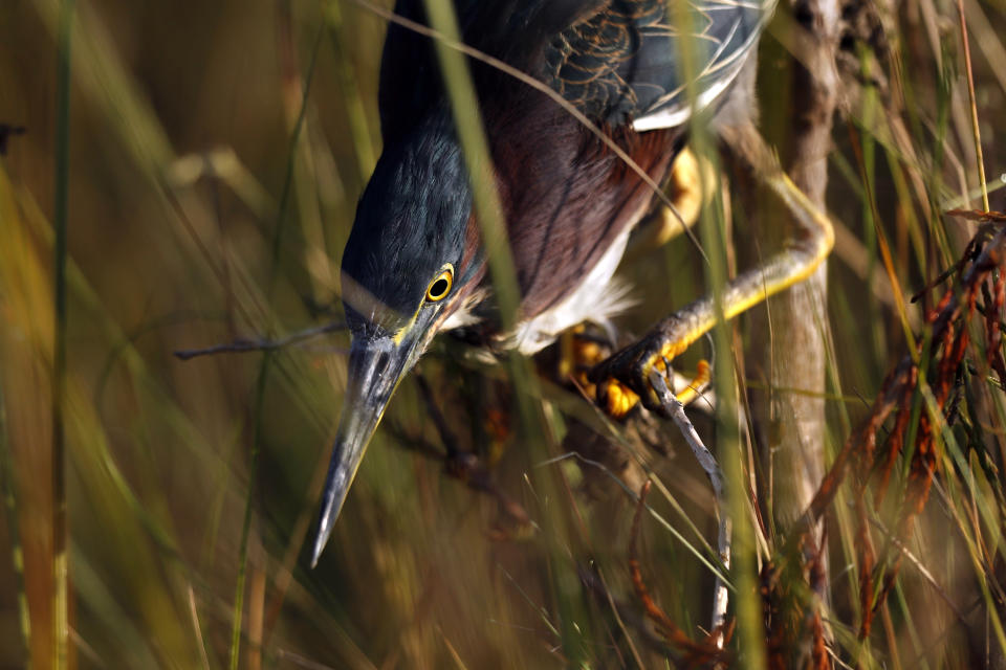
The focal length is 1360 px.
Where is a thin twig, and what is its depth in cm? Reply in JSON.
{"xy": [717, 492], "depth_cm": 33.4}
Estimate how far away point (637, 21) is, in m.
0.447
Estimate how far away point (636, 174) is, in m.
0.461
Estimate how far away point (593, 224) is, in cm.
46.3
